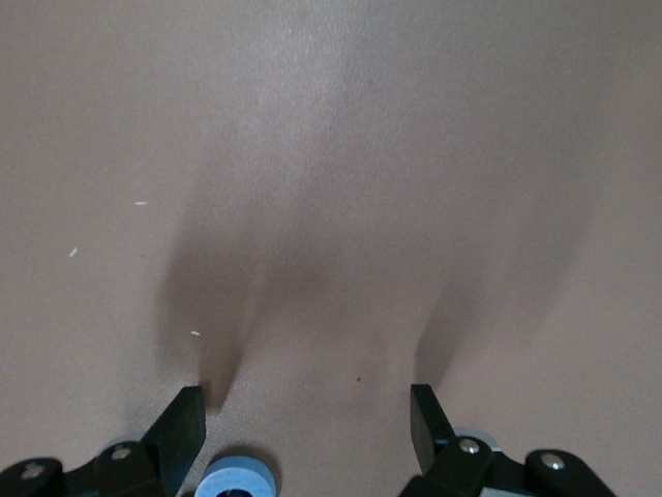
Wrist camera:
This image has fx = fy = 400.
Right now, the blue letter at pixel (x=236, y=481) is 4 cm from the gripper tips.
